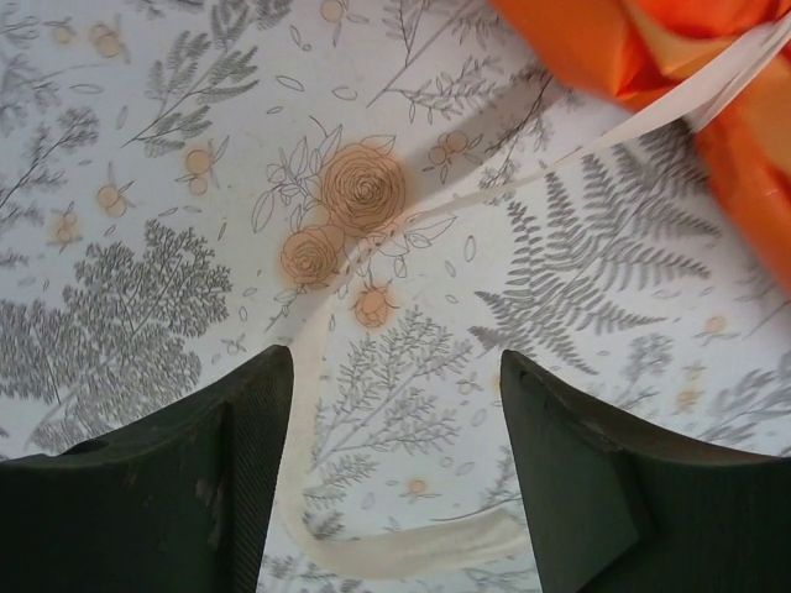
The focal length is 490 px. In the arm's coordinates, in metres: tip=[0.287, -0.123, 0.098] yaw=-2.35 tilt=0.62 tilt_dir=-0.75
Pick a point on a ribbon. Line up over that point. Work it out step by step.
Ribbon: at (420, 555)
Spot straight below the gripper: (400, 288)
Offset right in the image ≈ 0.012 m
Offset up in the image ≈ -0.163 m
Image right, in the arm's axes = (cos(yaw), sin(yaw)) = (cos(-2.35), sin(-2.35)) = (-0.703, -0.711)
Image up, in the arm's axes = (-sin(yaw), cos(yaw)) = (0.711, -0.703)
Move = offset right × image right + offset up × image up = 0.012 × (-0.703, -0.711) + (-0.163) × (0.711, -0.703) = (-0.124, 0.106) m
Target = tip + move = (0.287, -0.123) + (-0.124, 0.106) = (0.163, -0.017) m
Distance to move = √((-0.124)² + 0.106²) = 0.163 m
Lined up to begin with (within 0.02 m)? 0.163 ≥ 0.02, so no
